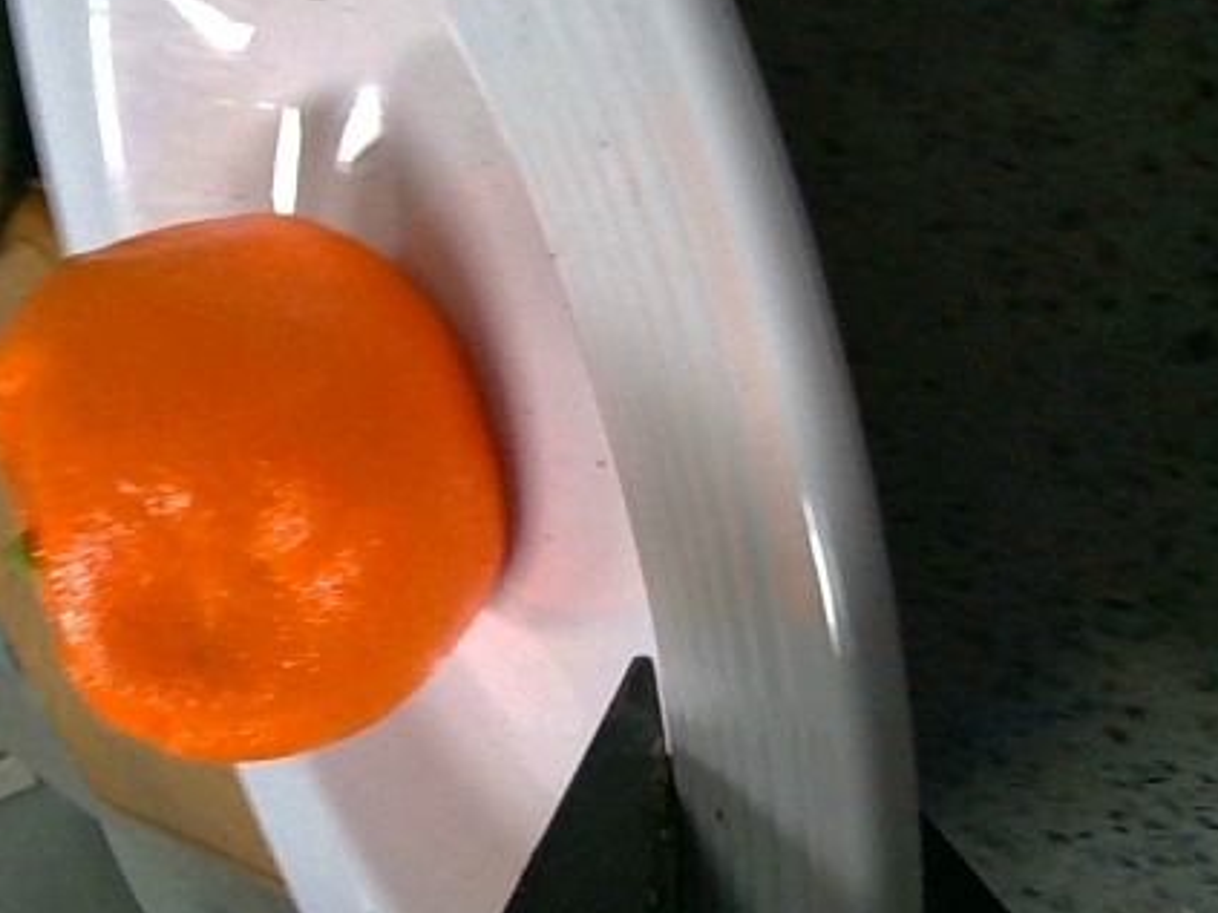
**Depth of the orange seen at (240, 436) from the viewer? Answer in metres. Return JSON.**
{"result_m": 0.130}

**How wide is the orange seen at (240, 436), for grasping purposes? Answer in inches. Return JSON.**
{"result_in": 2.2}

